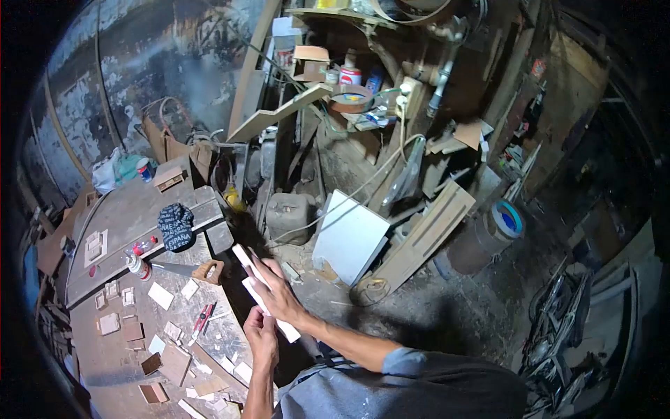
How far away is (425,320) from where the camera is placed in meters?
1.510

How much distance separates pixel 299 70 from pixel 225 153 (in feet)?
3.357

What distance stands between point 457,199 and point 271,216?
4.119 feet

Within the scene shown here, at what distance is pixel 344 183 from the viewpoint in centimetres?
159.3

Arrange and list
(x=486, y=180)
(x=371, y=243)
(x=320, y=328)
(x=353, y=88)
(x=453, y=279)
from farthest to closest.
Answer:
1. (x=486, y=180)
2. (x=453, y=279)
3. (x=371, y=243)
4. (x=353, y=88)
5. (x=320, y=328)

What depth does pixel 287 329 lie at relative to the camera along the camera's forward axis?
391 mm

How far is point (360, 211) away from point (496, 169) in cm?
174.1

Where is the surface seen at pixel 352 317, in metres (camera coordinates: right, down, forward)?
(0.075, 0.849, 1.501)

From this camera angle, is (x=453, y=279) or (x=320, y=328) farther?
(x=453, y=279)

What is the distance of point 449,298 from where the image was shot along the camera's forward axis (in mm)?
1657

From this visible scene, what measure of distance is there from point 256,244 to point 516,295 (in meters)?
3.098

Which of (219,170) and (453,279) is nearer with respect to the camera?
(219,170)

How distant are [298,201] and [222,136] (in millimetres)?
1443

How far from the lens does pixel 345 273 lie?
1552 mm

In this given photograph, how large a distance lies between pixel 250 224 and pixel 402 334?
1548 millimetres

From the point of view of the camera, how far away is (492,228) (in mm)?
1328

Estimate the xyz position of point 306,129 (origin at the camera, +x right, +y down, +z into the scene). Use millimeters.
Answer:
(-284, -614, 1594)

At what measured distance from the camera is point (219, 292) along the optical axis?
28.20 inches

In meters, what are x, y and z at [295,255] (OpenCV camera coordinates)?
(-0.385, 0.391, 1.715)

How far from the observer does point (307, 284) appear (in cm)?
159.9

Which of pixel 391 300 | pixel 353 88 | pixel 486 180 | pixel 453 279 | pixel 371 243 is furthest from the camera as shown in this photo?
pixel 486 180

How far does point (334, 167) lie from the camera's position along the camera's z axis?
161.3cm

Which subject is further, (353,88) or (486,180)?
(486,180)
